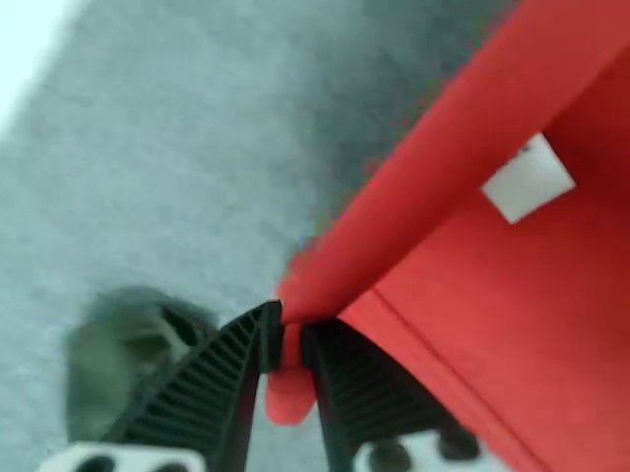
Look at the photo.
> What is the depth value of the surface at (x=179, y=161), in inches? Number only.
7.9
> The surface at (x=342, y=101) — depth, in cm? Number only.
17.9
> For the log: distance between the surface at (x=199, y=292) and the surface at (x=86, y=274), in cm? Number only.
6.0
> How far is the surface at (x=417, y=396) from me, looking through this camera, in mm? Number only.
88
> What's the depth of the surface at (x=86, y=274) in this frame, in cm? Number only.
22.3
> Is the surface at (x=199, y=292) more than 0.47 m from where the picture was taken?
no
